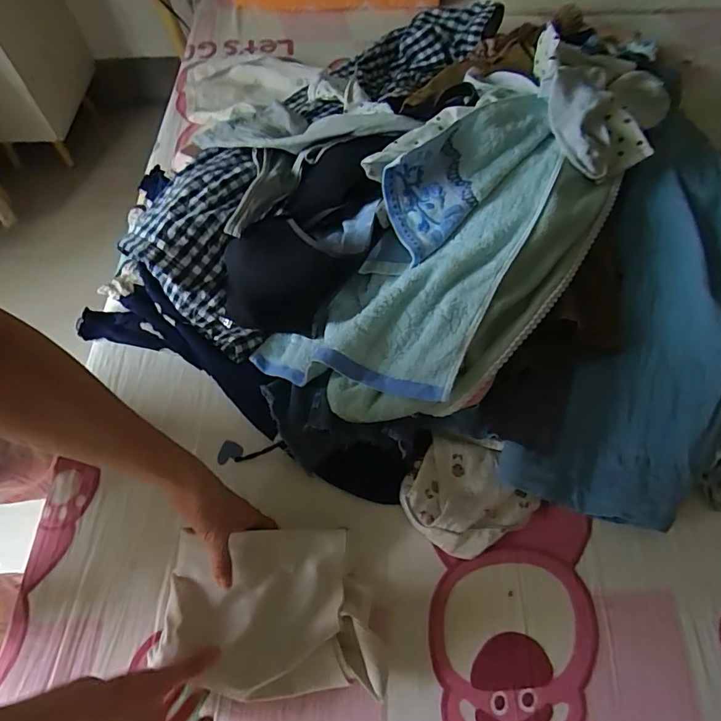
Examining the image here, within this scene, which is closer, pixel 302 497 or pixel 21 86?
pixel 302 497

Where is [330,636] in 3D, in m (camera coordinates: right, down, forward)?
(-0.028, 0.258, 0.432)

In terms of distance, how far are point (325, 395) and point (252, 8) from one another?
974 millimetres

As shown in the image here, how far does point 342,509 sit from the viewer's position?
524mm

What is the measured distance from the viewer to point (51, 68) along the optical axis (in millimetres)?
1421

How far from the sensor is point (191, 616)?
0.433m

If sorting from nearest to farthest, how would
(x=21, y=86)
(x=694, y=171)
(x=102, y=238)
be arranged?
(x=694, y=171)
(x=21, y=86)
(x=102, y=238)

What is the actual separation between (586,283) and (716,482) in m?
0.259

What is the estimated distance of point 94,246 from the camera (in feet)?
4.708

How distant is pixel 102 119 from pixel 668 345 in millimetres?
1717

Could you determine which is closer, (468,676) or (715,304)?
(468,676)

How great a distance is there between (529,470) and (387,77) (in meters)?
0.725

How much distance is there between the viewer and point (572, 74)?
1.882ft

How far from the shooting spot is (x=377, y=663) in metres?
0.423

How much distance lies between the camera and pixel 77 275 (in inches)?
55.35

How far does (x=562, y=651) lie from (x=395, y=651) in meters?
0.164

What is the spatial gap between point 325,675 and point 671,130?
31.54 inches

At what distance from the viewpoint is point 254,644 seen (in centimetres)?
42.4

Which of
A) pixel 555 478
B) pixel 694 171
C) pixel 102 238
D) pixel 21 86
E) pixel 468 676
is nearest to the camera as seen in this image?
pixel 468 676

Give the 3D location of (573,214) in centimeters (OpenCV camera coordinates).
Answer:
(25.3, -17.3, 54.9)

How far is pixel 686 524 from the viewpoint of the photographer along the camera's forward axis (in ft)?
1.734

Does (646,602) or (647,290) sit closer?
(646,602)

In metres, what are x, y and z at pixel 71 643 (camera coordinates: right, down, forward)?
(-0.294, 0.288, 0.469)
